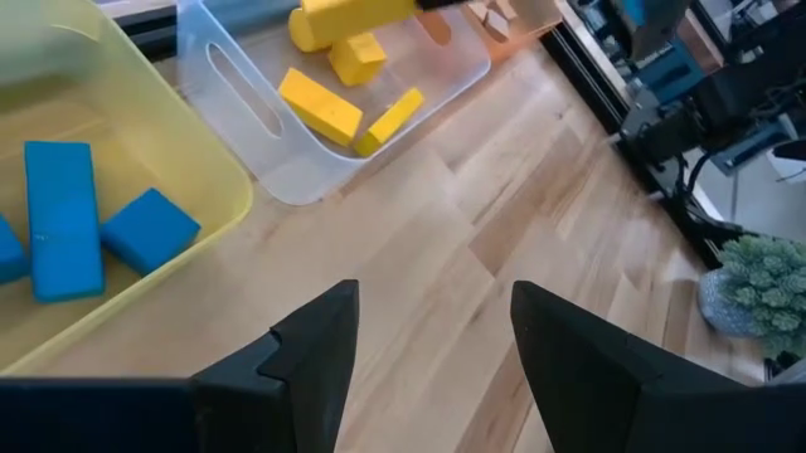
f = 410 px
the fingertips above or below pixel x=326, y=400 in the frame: above
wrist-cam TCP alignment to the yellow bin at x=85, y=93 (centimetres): left 18 and up 5
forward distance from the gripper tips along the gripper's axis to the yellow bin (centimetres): 13
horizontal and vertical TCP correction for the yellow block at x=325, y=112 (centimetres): left 7 and up 4
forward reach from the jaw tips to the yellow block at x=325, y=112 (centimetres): 20
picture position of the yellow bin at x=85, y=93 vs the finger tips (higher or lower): higher
